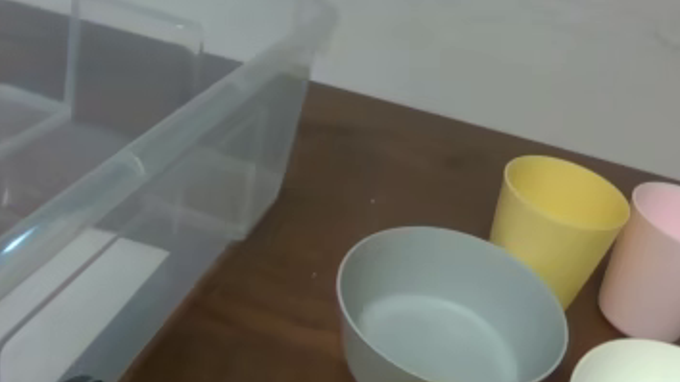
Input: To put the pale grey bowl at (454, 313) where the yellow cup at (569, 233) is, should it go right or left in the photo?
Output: right
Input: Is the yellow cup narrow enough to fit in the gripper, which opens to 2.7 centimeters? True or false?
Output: false
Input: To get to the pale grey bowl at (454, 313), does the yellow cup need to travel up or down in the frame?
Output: down
